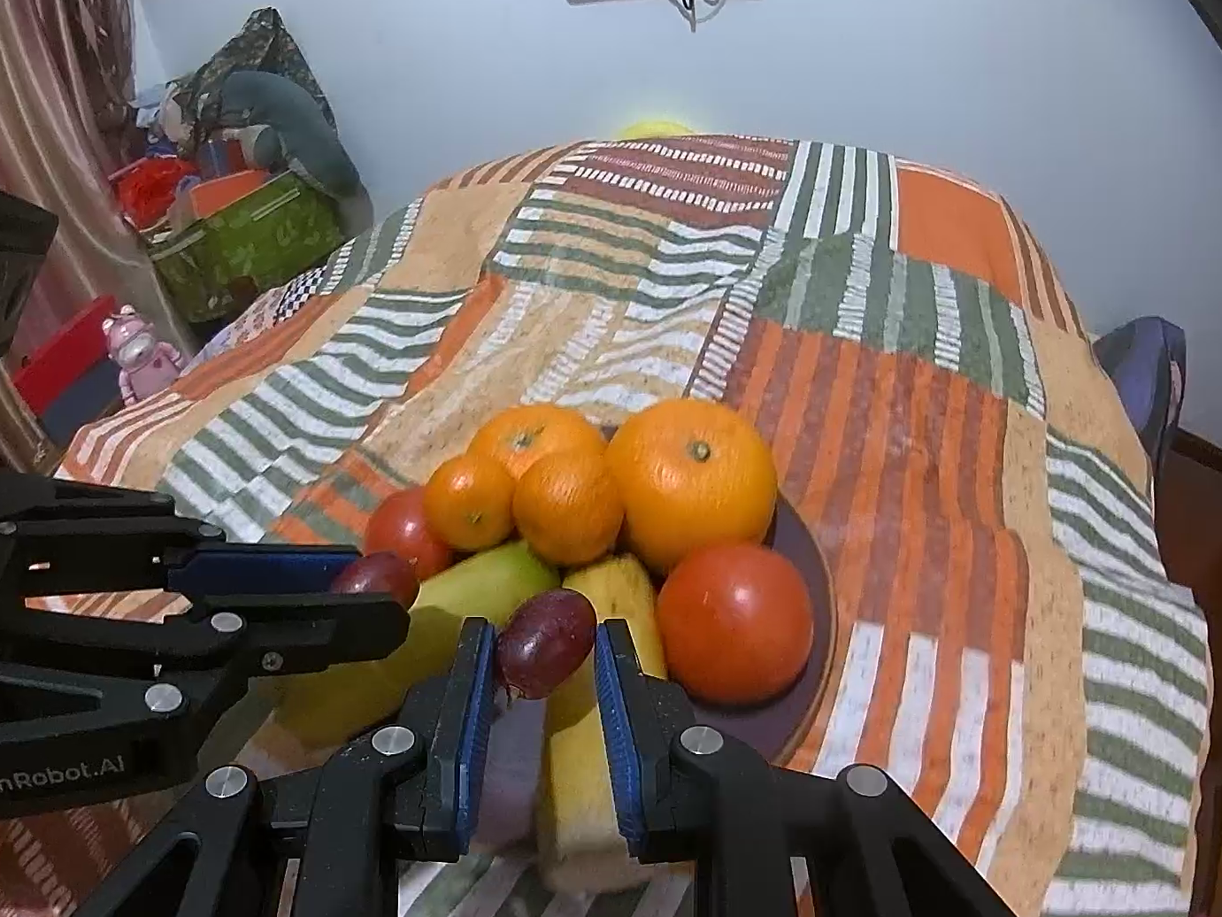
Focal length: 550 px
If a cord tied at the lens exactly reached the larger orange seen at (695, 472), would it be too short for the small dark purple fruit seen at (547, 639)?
No.
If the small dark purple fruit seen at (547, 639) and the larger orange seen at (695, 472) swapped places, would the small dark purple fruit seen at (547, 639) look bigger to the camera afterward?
No.
